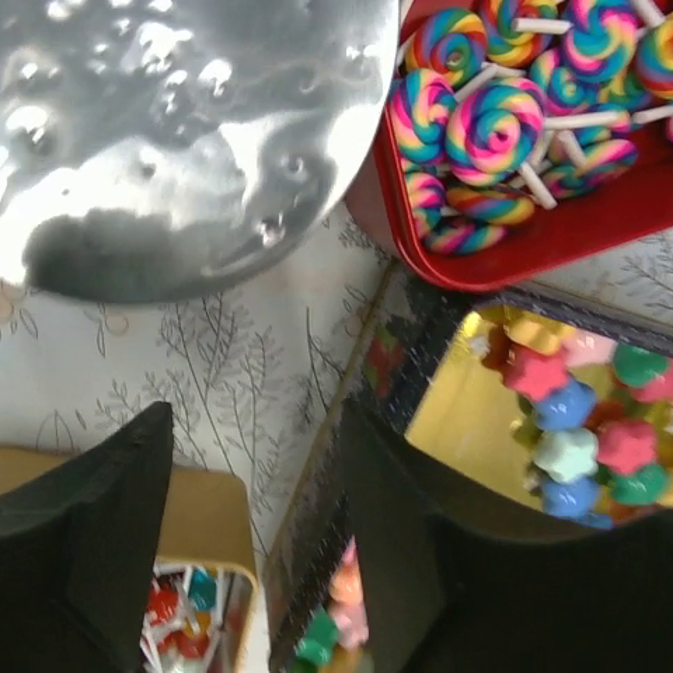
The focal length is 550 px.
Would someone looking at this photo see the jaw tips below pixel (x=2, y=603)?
No.
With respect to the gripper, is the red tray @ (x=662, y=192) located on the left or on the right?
Right.
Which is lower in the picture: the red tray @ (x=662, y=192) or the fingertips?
The fingertips.
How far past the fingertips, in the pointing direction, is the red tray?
5.4 centimetres.
